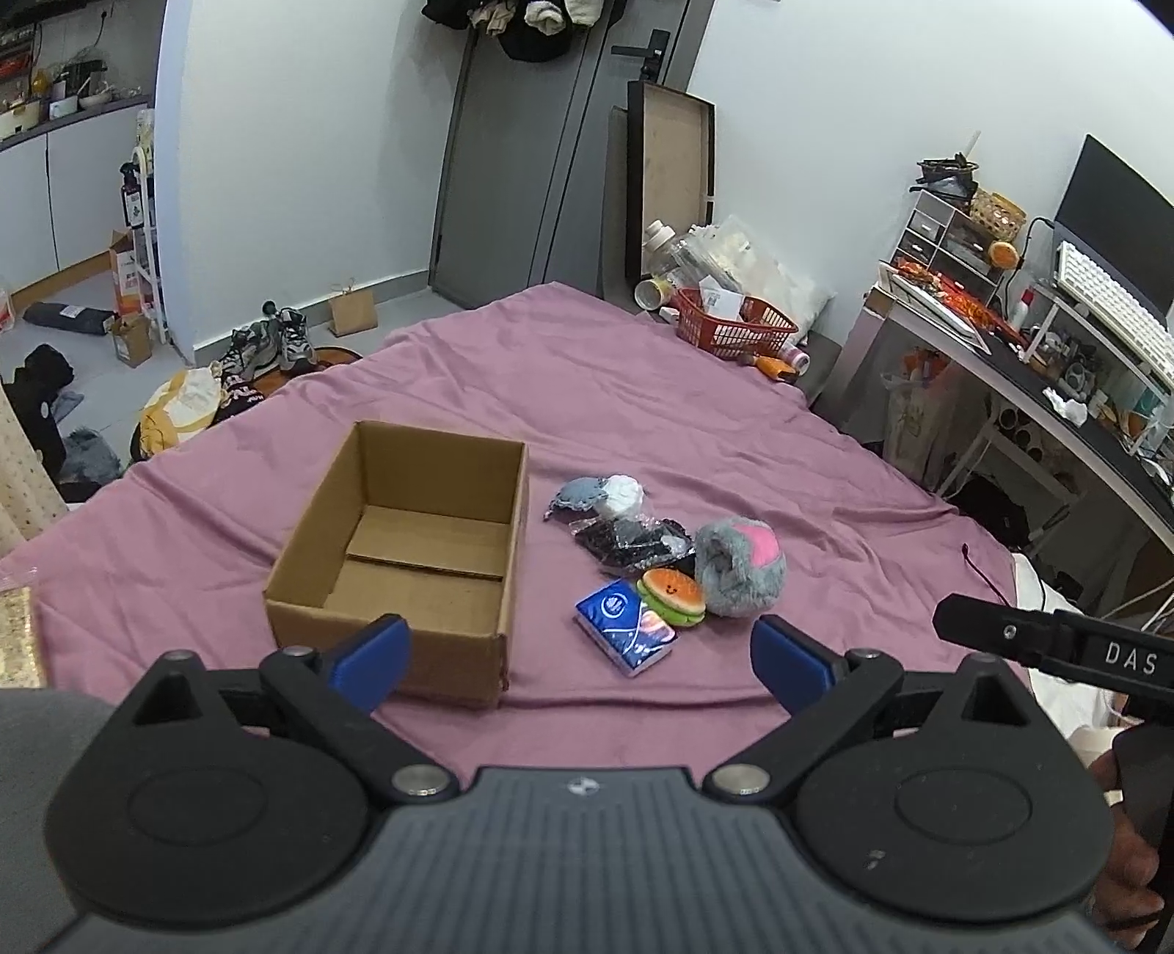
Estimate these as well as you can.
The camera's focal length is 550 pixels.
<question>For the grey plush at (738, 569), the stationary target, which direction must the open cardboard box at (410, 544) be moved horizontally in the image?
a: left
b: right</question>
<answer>b: right</answer>
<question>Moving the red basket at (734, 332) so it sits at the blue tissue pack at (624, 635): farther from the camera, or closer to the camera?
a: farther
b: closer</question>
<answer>b: closer</answer>
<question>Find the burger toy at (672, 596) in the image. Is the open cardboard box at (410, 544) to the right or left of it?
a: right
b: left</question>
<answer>b: left</answer>
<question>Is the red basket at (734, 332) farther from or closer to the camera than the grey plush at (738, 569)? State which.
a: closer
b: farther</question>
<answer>b: farther</answer>
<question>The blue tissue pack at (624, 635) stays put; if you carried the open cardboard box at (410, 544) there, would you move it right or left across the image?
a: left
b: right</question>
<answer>b: right</answer>
